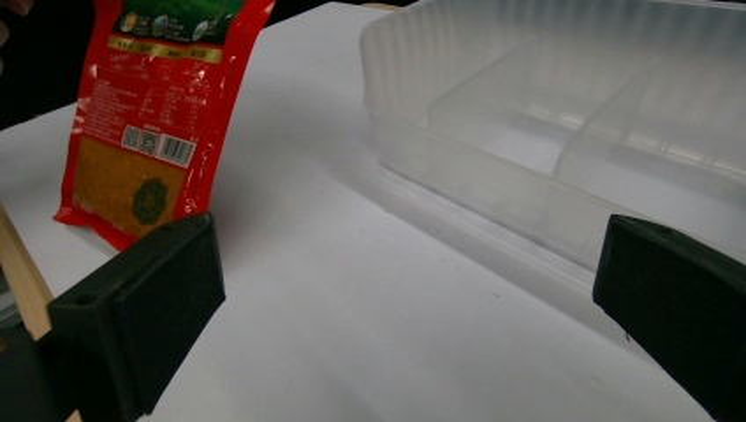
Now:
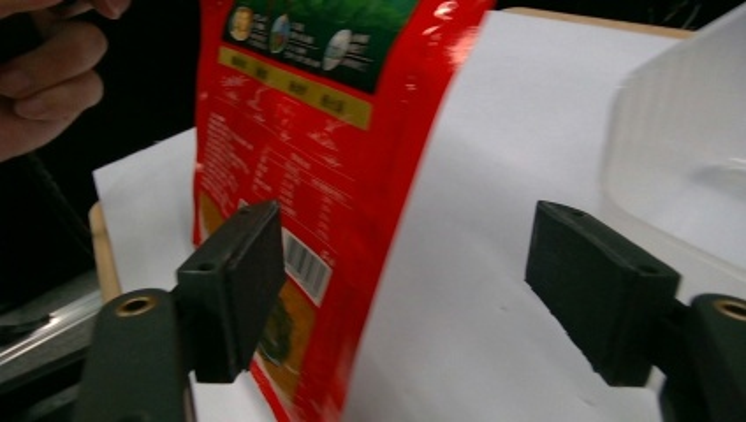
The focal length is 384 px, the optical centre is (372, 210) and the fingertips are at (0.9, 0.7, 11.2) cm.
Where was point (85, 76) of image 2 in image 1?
out of view
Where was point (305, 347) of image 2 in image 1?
[176, 198]
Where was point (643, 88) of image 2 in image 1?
[381, 35]
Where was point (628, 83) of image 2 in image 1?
[367, 31]
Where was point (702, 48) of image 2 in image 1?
[418, 15]
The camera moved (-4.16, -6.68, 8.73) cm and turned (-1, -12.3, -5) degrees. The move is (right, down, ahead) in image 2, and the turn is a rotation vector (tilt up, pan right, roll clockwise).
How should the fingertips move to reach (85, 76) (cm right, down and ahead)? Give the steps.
In image 1: out of view, so can't triangulate
Estimated depth ~ 20.1 cm
Right of the camera ~ -15.2 cm
Down from the camera ~ -7.1 cm
From the fingertips = (right, down, depth) - fingertips = (-15.2, -7.1, 20.1) - (0.9, 0.7, 11.2) = (-16.1, -7.8, 8.9) cm
Between the fingers? no
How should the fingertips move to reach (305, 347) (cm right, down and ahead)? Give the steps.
In image 1: (176, 198)
Lens distortion: small
Corrected for the turn = (176, 198) rotated by (1, 12.3, 5) degrees = (273, 180)
Parallax in y = 180 - 347 = -167 px
Pixels from centre = 180 - 210 = -30 px
Depth = (focal length * move down - pixels from centre * move ahead) / parallax = (384 * (-6.68) - (-30) * 8.73) / (-167) = (-2565.12 - (-261.9)) / (-167) = -2303.22 / (-167) = 13.8 cm
Right of the camera = (x - centre x) * depth / focal length = (305 - 372) * 13.8 / 384 = -2.4 cm
Down from the camera = (y - centre y) * depth / focal length = (347 - 210) * 13.8 / 384 = 4.9 cm
From the fingertips = (right, down, depth) - fingertips = (-2.4, 4.9, 13.8) - (0.9, 0.7, 11.2) = (-3.3, 4.2, 2.6) cm
Between the fingers? no
